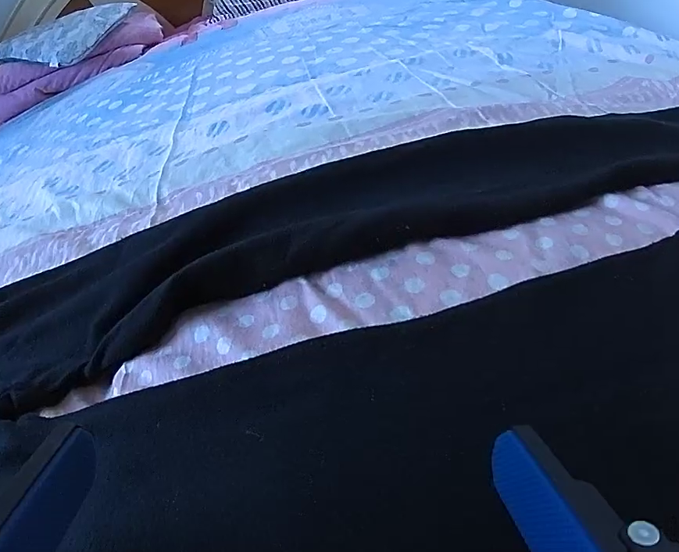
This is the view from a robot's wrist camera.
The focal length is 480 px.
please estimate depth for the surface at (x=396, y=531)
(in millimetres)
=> It's roughly 151mm from the lens.
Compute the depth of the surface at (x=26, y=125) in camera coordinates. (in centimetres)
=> The camera is 95cm from the surface at (x=26, y=125).
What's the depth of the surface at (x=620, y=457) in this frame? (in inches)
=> I'd say 6in.
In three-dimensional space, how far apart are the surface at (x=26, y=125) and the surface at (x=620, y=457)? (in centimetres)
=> They're about 125cm apart.
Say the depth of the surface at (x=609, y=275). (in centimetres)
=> 21cm, roughly.
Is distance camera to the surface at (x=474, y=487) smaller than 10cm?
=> nope
